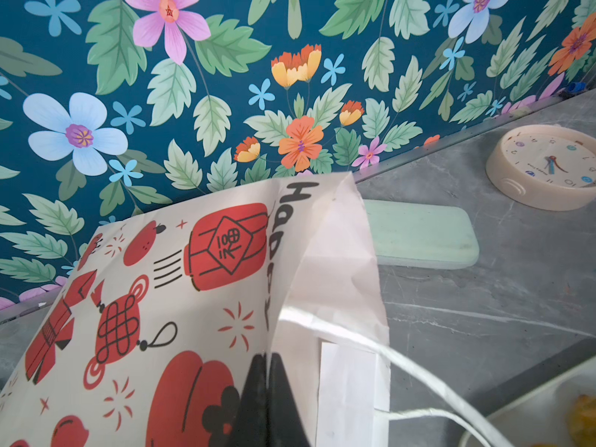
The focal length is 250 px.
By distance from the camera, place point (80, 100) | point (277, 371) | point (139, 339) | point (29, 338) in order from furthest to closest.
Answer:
1. point (29, 338)
2. point (80, 100)
3. point (139, 339)
4. point (277, 371)

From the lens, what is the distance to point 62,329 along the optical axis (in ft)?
0.541

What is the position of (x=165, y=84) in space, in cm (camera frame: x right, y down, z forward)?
(-13.7, -13.4, 24.5)

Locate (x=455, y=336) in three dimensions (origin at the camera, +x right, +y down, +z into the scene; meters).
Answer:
(0.165, 0.113, 0.286)

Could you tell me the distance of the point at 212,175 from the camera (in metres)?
0.338

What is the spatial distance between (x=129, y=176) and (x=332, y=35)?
28.4cm

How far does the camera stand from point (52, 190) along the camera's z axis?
258 millimetres

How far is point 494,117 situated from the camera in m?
0.517

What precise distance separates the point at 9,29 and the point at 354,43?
0.325 meters

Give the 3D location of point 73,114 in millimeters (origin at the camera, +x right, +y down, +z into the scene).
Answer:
(-223, -102, 224)

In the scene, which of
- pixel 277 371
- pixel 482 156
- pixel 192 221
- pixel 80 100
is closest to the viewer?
pixel 277 371

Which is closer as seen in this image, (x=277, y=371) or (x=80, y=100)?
(x=277, y=371)

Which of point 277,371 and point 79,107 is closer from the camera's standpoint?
point 277,371

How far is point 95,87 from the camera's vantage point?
0.220 meters

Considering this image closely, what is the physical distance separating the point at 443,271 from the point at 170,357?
0.320m

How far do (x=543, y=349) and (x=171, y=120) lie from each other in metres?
0.449

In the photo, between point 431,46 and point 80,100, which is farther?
point 431,46

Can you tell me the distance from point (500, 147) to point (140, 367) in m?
0.487

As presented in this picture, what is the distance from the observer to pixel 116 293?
0.160 m

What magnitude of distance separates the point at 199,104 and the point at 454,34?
0.341 meters

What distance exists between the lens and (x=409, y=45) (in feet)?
1.113

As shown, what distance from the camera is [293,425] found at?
0.195ft

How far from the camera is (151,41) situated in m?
0.218
